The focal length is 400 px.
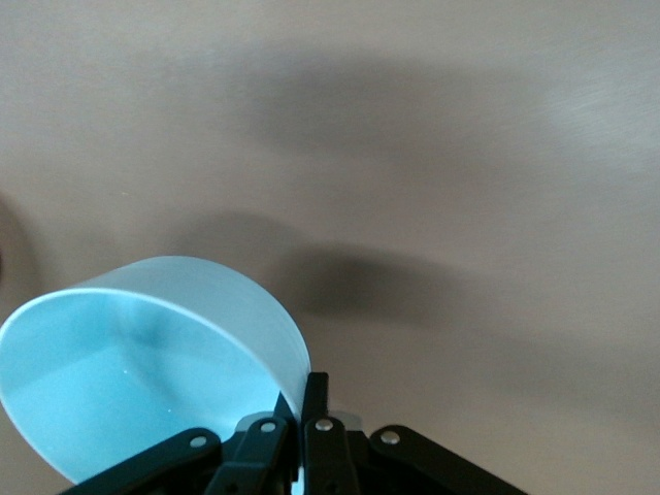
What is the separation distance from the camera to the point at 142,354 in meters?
0.180

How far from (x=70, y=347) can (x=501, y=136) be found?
0.660 feet

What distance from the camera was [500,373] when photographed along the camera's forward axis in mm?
211

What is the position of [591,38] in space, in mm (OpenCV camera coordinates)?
(102, -83, 156)

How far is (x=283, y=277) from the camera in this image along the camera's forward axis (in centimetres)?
24.0

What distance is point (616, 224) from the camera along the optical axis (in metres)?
0.173

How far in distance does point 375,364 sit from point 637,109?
6.91 inches

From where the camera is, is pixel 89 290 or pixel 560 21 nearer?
pixel 89 290

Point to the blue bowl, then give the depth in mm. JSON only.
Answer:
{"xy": [144, 362], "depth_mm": 181}

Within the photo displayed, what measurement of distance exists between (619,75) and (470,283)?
0.107 m

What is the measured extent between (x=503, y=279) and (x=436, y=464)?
12.1 cm

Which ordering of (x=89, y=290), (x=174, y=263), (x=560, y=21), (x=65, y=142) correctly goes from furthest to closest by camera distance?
(x=65, y=142) > (x=560, y=21) > (x=174, y=263) > (x=89, y=290)

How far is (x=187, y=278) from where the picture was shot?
129 millimetres

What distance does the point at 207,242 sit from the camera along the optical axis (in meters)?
0.250

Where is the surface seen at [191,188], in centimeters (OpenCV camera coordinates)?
(-8.6, -3.7, 24.2)

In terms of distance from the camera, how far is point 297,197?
0.220m

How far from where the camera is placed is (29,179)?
28.6 centimetres

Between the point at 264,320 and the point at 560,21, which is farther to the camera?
the point at 560,21
